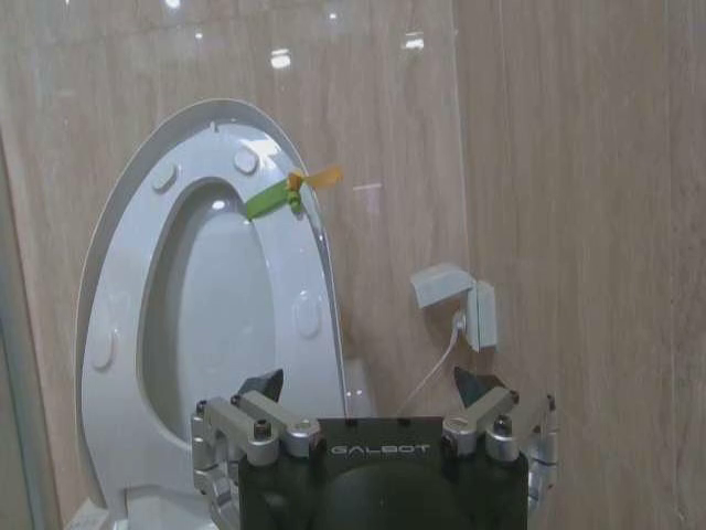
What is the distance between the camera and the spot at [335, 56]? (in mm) 825 mm
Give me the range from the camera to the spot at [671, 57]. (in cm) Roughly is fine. 29 cm
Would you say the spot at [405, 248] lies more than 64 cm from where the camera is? yep
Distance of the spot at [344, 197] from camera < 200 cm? yep
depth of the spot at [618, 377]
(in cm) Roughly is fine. 38 cm
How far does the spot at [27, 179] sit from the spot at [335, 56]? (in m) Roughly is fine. 0.77 m
